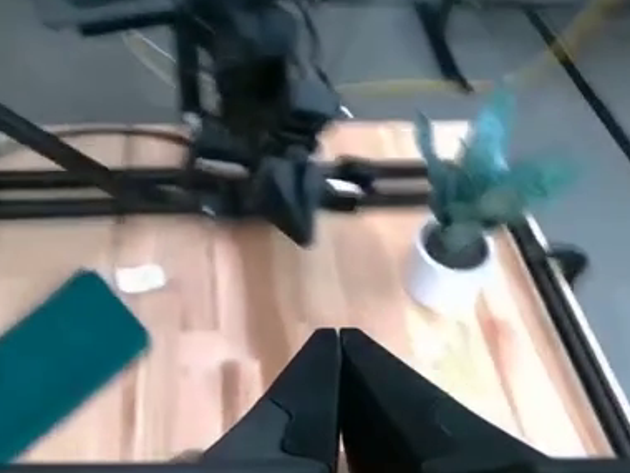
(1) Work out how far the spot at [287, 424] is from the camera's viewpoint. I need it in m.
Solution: 0.066 m.
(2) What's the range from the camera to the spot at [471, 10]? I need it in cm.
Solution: 303.4 cm.
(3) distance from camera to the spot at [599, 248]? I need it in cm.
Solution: 201.7 cm.
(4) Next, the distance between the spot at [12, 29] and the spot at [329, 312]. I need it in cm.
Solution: 247.5 cm.
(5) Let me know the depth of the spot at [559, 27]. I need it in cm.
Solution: 314.0 cm.
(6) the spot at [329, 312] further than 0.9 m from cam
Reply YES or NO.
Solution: NO.
